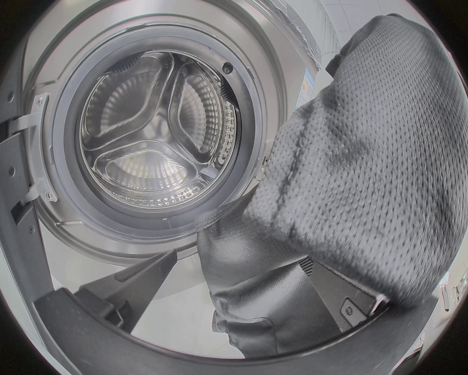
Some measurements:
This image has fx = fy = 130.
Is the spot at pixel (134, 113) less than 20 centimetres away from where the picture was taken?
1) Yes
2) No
2) No
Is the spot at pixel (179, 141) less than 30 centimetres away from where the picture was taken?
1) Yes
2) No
2) No
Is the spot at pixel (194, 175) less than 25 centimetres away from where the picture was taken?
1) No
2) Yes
1) No
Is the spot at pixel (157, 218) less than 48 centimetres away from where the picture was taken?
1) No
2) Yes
2) Yes
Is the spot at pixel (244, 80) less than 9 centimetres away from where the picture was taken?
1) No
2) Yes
1) No
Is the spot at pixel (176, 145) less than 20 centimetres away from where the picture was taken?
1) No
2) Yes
1) No
